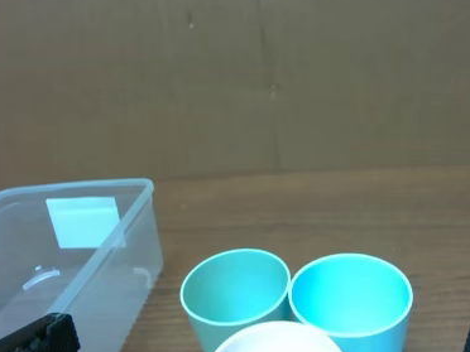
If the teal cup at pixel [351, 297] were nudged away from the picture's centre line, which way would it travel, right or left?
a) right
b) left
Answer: a) right
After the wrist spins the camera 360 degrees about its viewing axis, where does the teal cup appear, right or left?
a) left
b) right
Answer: b) right
